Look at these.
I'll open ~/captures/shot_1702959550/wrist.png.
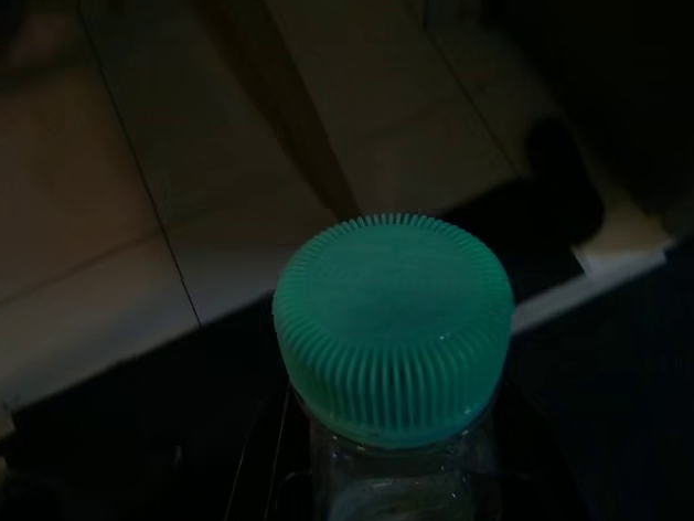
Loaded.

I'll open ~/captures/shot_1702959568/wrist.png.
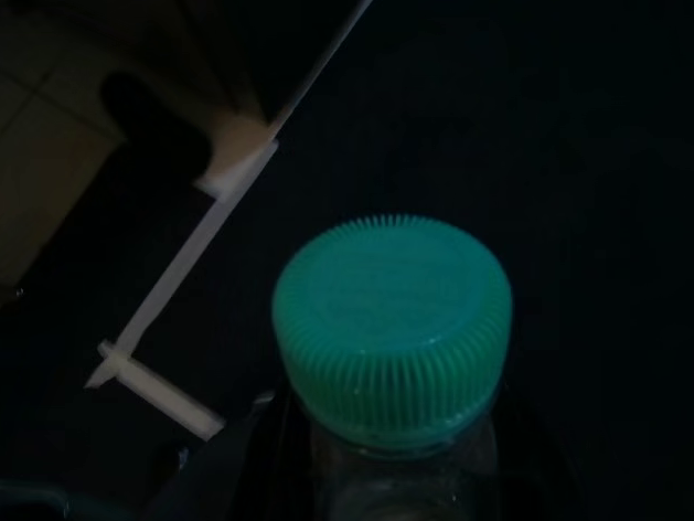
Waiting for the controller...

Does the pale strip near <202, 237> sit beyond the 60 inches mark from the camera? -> no
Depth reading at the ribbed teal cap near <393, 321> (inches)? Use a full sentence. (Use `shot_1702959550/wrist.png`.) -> In camera coordinates, the ribbed teal cap near <393, 321> has a depth of 2.5 inches.
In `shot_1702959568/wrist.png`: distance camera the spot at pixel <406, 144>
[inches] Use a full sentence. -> In camera coordinates, the spot at pixel <406, 144> has a depth of 25.2 inches.
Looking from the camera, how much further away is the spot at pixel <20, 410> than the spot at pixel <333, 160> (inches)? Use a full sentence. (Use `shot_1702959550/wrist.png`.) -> Along the optical axis, the spot at pixel <20, 410> is offset behind the spot at pixel <333, 160> by 8.5 inches.
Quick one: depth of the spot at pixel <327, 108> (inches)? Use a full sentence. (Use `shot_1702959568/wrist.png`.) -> The estimated depth of the spot at pixel <327, 108> from the camera is 25.6 inches.
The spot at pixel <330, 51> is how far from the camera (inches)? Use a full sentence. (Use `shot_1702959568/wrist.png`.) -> The depth of the spot at pixel <330, 51> is 25.9 inches.
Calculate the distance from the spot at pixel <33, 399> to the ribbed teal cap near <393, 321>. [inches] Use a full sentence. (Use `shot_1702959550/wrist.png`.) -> The 3D distance between the spot at pixel <33, 399> and the ribbed teal cap near <393, 321> comes to 30.0 inches.
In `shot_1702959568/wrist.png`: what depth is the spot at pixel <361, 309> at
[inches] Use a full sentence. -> Looking through the camera, the spot at pixel <361, 309> is about 2.4 inches away.
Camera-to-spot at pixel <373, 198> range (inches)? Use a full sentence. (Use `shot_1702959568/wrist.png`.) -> The spot at pixel <373, 198> lies at roughly 24.8 inches from the camera.
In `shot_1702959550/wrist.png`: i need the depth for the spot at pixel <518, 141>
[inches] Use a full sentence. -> The photo places the spot at pixel <518, 141> at a depth of 27.1 inches.
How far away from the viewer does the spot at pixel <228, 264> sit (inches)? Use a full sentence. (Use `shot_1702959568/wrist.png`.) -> From where the picture was taken, the spot at pixel <228, 264> is about 24.5 inches away.
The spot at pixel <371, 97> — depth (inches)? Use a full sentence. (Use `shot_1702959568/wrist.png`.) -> The distance between the lens and the spot at pixel <371, 97> is 25.6 inches.
